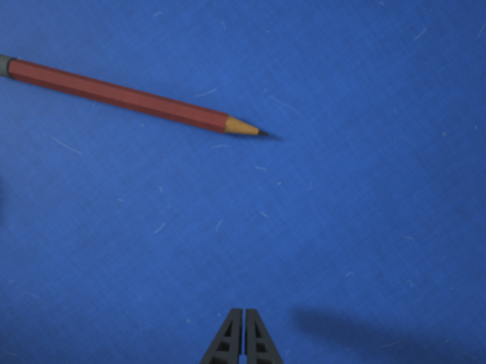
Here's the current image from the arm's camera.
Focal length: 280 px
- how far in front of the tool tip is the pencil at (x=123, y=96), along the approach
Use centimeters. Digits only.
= 0.7
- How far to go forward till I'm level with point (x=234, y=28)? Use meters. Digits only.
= 0.017
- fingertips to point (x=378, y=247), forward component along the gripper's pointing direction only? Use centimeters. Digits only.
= 2.1
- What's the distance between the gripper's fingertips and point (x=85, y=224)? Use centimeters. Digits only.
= 9.0
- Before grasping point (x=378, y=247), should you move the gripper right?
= yes
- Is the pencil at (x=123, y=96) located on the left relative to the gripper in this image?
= yes
